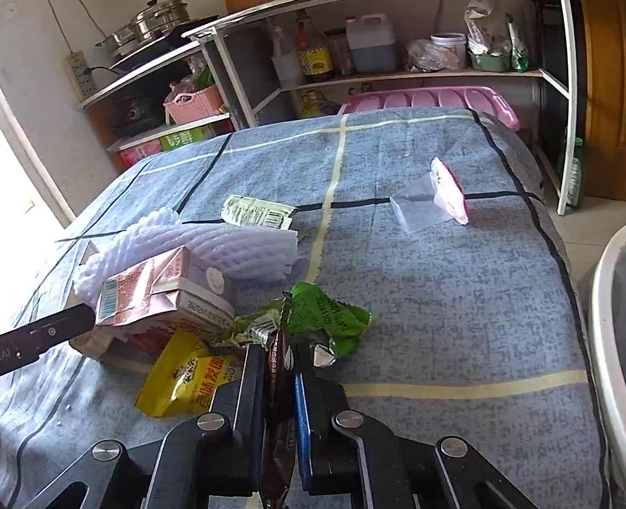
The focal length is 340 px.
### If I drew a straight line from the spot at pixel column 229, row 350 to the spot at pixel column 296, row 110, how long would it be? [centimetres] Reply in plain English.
Going straight from the spot at pixel column 229, row 350 to the spot at pixel column 296, row 110 covers 134.7 cm.

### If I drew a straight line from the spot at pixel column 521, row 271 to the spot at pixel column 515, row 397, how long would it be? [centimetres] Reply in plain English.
Going straight from the spot at pixel column 521, row 271 to the spot at pixel column 515, row 397 covers 7.7 cm.

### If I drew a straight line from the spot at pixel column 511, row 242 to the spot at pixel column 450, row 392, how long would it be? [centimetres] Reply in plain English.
Going straight from the spot at pixel column 511, row 242 to the spot at pixel column 450, row 392 covers 10.9 cm.

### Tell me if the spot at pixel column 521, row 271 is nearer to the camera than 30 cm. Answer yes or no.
yes

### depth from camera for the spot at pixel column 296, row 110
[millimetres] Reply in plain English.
Measured from the camera, the spot at pixel column 296, row 110 is 1334 mm away.

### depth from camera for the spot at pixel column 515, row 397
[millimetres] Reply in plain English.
The distance between the lens and the spot at pixel column 515, row 397 is 124 mm.

